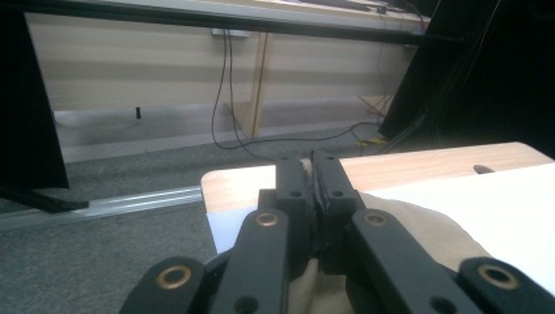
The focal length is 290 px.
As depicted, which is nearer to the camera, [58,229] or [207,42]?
[58,229]

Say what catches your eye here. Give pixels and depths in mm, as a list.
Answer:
- metal rail (131,199): 1133 mm

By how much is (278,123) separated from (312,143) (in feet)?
0.873

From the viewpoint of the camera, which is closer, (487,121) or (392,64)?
(487,121)

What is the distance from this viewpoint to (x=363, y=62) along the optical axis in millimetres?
1650

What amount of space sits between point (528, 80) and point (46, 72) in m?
1.942

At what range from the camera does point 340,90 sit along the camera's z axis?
1735 millimetres

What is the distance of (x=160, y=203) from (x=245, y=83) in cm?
70.5

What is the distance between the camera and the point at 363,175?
1.596 ft

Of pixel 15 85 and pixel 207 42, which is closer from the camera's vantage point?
pixel 15 85

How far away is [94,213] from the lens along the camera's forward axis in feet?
3.457

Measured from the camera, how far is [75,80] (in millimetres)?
1099

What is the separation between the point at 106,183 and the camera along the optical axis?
1.185 m

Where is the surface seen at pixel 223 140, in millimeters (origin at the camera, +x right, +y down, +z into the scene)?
(-303, -91, 1575)

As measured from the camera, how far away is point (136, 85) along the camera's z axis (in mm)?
1207

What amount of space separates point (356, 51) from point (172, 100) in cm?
102.3

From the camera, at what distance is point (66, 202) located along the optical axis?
40.41 inches

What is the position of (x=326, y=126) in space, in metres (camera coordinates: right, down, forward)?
(0.327, -0.208, 1.917)
